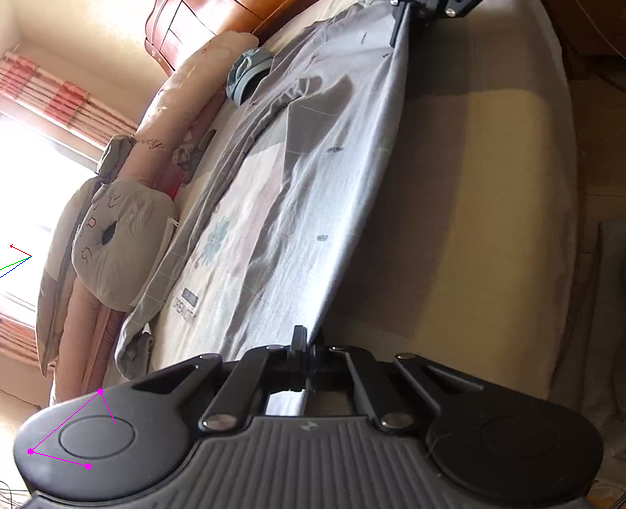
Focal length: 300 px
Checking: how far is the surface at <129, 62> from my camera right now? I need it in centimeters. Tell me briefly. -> 159.8 centimetres from the camera.
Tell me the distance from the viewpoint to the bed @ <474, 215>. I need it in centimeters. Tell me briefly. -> It's 13.9 centimetres away.
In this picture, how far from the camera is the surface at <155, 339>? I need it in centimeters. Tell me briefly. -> Around 42.2 centimetres.
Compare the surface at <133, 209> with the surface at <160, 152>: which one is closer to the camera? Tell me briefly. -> That would be the surface at <133, 209>.
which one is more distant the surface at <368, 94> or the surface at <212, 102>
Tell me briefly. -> the surface at <212, 102>
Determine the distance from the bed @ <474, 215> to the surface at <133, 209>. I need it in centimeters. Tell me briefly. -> That's roughly 69.5 centimetres.
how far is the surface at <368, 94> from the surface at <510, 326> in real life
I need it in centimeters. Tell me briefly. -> Approximately 20.7 centimetres.
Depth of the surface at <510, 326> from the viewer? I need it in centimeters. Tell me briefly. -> I'd estimate 10.7 centimetres.
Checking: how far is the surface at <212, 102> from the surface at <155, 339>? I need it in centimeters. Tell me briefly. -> ~80.1 centimetres
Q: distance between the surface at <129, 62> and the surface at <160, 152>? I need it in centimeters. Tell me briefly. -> About 167.1 centimetres, straight-line.
